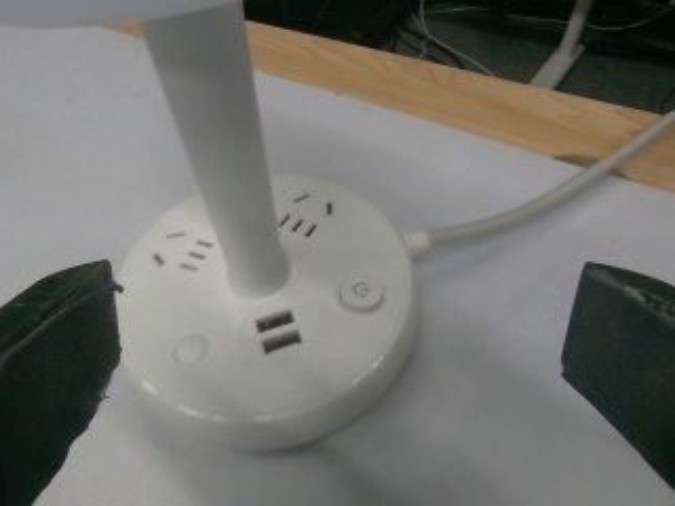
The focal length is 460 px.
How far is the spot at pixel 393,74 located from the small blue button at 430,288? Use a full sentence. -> I can't find the small blue button in this picture.
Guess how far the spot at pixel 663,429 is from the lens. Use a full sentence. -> The range from the camera to the spot at pixel 663,429 is 0.073 metres.
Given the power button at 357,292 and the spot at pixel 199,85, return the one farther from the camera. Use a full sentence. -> When the power button at 357,292 and the spot at pixel 199,85 are compared by camera distance, the farther is the power button at 357,292.
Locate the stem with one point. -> 220,148
